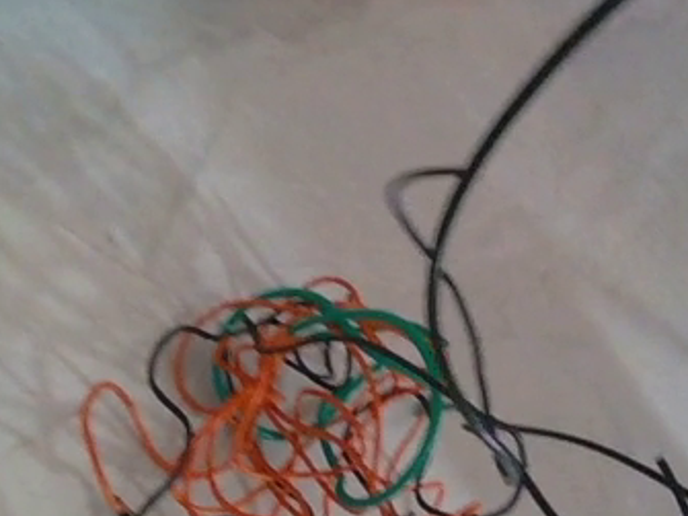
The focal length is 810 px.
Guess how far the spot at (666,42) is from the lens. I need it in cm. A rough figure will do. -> 50
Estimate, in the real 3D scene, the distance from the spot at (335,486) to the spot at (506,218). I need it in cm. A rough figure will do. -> 15
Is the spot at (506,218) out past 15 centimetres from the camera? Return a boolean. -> true
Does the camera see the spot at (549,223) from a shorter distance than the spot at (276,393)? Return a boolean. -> false
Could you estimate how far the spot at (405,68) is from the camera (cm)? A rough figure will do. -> 34
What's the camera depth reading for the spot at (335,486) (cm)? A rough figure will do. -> 24
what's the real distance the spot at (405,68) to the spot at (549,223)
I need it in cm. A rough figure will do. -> 9
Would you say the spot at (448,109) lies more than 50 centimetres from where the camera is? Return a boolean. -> false
